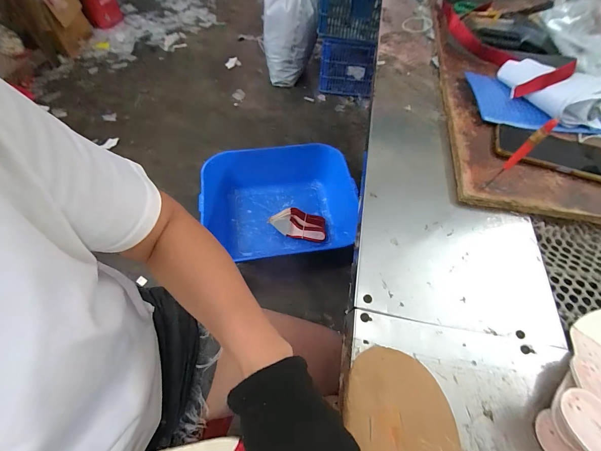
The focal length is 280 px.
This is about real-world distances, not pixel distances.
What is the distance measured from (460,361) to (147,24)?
8.959 feet

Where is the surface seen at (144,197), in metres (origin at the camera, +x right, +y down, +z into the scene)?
(-0.141, -0.025, 0.257)

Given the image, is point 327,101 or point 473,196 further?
point 327,101

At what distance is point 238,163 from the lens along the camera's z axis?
125.6 centimetres

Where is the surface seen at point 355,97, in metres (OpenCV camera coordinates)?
(0.334, -0.778, 1.725)

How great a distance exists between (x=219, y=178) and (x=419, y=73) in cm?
87.2

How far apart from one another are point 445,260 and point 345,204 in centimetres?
87.4

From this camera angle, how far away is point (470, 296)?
1.117 feet

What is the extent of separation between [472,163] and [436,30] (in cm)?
43.2

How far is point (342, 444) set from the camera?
0.203m

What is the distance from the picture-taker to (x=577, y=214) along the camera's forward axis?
0.392 m

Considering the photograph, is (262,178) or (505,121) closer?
(505,121)

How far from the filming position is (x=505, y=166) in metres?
0.365

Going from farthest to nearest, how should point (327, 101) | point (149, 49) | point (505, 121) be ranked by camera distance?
point (149, 49), point (327, 101), point (505, 121)

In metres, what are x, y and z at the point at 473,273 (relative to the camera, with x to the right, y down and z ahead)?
(0.217, 0.060, 0.357)

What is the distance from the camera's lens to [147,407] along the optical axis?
30.3 centimetres

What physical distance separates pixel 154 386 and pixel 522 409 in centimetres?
38.5

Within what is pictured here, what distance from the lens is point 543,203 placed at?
15.58 inches

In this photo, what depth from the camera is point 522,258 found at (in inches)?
14.53

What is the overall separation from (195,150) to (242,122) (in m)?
0.304

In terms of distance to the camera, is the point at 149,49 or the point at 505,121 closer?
the point at 505,121

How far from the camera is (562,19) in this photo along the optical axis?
588 mm

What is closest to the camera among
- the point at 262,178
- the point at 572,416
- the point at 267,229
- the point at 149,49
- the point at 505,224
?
the point at 572,416
